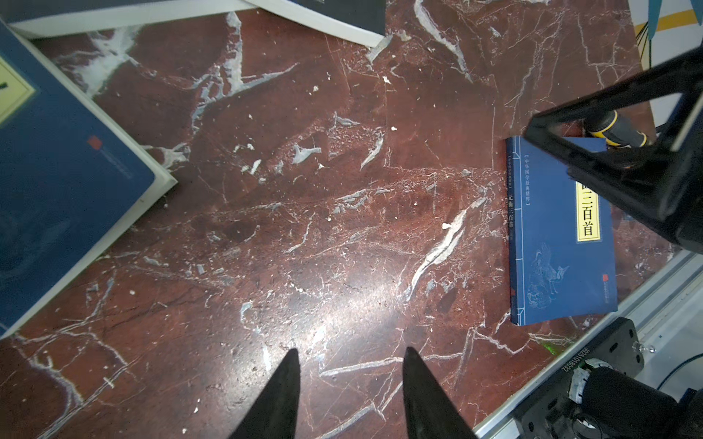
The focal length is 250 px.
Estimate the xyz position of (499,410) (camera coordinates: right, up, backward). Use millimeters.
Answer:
(162, -195, -266)

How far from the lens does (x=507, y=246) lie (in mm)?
267

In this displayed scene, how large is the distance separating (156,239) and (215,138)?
0.079 m

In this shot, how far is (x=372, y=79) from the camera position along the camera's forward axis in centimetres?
21.7

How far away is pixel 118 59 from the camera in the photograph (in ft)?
0.544

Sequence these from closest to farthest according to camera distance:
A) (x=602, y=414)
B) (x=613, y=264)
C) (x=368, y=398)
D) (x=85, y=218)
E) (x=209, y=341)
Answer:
(x=85, y=218) < (x=209, y=341) < (x=368, y=398) < (x=602, y=414) < (x=613, y=264)

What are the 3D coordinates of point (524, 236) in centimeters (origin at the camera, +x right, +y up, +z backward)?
(18.4, -1.8, -26.1)

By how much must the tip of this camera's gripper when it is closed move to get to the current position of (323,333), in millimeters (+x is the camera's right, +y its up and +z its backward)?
(-23, -41, -114)

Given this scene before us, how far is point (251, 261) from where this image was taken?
0.630ft

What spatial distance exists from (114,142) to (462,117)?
0.912ft

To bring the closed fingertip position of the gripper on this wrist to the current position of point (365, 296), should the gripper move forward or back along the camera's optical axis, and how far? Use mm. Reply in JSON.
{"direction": "forward", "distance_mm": 124}

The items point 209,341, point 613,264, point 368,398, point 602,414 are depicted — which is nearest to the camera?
point 209,341

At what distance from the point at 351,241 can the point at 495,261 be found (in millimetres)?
163

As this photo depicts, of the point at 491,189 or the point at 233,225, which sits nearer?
the point at 233,225

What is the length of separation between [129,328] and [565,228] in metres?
0.413

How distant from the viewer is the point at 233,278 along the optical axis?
0.189m

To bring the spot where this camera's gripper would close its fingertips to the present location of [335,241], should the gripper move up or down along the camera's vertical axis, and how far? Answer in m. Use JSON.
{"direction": "up", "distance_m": 0.032}

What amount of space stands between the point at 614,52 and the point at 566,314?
311 mm

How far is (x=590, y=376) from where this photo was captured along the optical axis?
0.276 metres

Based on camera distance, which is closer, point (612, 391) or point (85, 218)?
point (85, 218)

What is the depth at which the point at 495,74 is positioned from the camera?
25.6 cm

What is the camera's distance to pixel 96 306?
6.52 inches

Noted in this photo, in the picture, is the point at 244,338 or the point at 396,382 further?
the point at 396,382

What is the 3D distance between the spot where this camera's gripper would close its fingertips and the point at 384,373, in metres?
0.159

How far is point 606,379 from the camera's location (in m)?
0.267

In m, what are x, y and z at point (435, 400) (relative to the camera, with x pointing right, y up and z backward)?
(0.023, -0.047, -0.068)

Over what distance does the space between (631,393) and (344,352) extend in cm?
29.4
